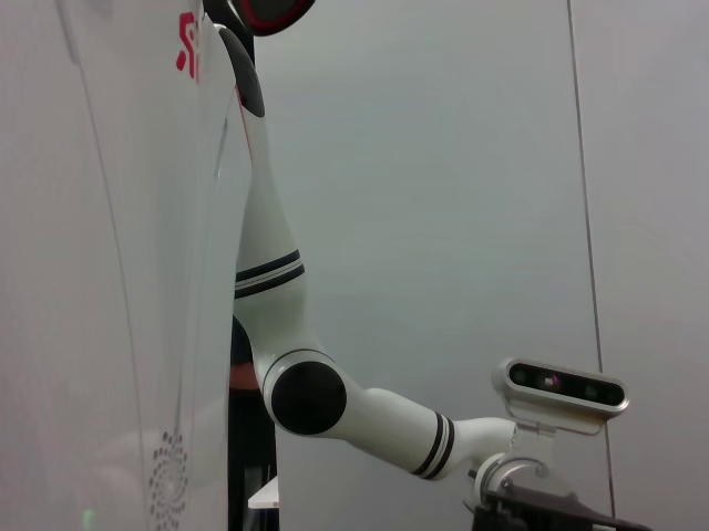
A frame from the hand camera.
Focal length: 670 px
estimated 3D distance, the surface at [648, 279] to the surface at [646, 204] (centimetres) ... 8.9
distance camera to the surface at [551, 256] (centimetres) ... 80.2
the surface at [328, 45] camera range (centimetres) ... 85.2
estimated depth of the surface at [538, 336] (centimetres) ... 79.5
